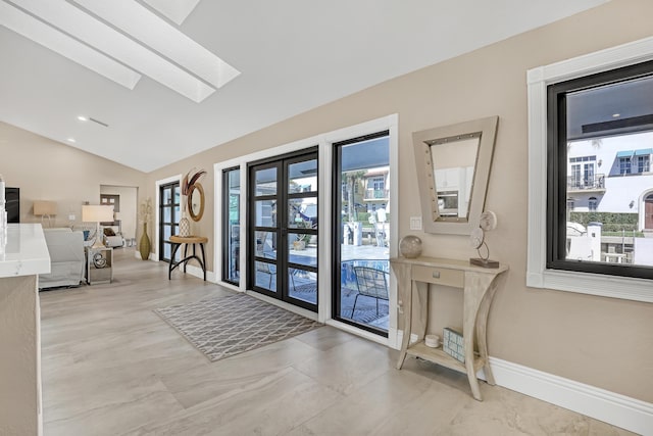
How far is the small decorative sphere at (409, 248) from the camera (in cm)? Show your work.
Endpoints: (410, 234), (410, 258)
True size ≈ 19.5 cm
Apparent size = 258 − 234 = 24 px
Focal length ≈ 320 px
Depth = focal length × true size ÷ apparent size = 320 × 19.5 ÷ 24 = 260.0 cm
